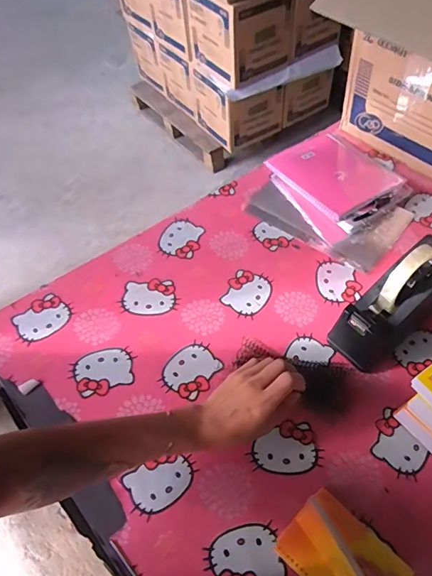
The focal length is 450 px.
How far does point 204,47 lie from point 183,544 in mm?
2109

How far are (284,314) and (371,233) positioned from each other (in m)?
0.265

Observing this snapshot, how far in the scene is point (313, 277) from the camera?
724mm

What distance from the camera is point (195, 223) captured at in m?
0.816

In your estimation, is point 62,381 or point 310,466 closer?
point 310,466

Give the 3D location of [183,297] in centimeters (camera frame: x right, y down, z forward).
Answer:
(-4.9, 1.9, 71.7)

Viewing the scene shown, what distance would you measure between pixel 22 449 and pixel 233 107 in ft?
6.762

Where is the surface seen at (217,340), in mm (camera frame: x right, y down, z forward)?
(4, 81, 663)

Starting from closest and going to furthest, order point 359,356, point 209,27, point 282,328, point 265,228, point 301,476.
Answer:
1. point 301,476
2. point 359,356
3. point 282,328
4. point 265,228
5. point 209,27

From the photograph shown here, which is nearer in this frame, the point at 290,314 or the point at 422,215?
the point at 290,314

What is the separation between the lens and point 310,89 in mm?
2277

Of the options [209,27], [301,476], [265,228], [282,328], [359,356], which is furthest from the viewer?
[209,27]

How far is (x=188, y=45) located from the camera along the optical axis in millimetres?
2184

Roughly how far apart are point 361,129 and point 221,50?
132.3 centimetres

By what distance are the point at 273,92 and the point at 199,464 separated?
203.6 centimetres

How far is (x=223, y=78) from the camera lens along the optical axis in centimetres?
207.0

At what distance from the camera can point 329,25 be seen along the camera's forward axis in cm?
220.3

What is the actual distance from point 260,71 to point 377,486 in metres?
1.983

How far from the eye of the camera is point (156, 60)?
2575 millimetres

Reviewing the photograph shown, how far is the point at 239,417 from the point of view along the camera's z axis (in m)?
0.479

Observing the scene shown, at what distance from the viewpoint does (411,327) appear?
2.058 ft

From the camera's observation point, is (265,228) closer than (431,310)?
No

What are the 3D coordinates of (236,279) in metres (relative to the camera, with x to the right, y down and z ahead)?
(0.036, -0.010, 0.730)
